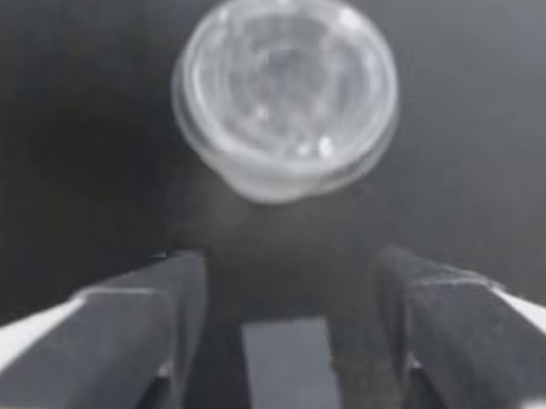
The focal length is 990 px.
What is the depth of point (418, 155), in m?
0.231
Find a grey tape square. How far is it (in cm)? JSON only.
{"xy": [289, 369], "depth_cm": 20.9}
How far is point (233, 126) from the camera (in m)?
0.217
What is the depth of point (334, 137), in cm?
22.1
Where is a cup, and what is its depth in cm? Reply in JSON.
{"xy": [284, 93], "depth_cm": 22.3}
